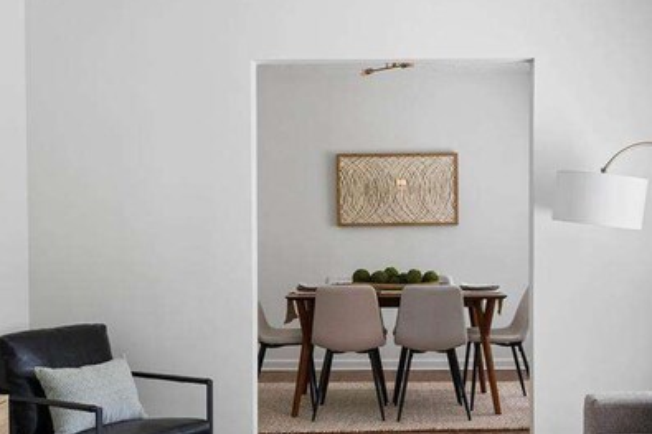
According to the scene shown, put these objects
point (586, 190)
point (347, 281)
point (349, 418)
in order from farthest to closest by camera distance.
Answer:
point (347, 281) > point (349, 418) > point (586, 190)

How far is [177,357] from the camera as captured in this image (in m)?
4.61

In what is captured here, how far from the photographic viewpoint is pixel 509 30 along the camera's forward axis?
448 cm

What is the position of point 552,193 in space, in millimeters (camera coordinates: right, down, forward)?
(1155, -119, 4451)

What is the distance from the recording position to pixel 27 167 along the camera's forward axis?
4.63m

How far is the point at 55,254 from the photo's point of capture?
4.65 m

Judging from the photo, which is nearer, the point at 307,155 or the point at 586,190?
the point at 586,190

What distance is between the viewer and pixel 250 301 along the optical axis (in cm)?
457

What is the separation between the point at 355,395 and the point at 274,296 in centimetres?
142

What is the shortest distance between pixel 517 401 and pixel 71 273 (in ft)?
10.4

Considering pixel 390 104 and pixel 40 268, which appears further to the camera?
pixel 390 104

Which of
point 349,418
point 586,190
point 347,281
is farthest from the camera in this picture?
point 347,281

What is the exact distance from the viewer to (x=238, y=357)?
459 cm

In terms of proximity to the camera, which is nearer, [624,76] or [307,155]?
[624,76]

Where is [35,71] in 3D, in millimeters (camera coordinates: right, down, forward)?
(-1463, -733, 4622)

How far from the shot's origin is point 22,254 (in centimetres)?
458

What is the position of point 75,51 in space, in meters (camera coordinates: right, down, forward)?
(-1.26, -0.83, 4.61)

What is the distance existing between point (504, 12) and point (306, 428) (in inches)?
109

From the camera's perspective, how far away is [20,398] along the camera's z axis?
3657 millimetres

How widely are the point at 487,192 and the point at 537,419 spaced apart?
323 centimetres

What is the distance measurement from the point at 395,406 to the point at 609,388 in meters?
1.94

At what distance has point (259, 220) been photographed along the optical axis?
763cm

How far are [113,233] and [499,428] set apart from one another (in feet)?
8.43
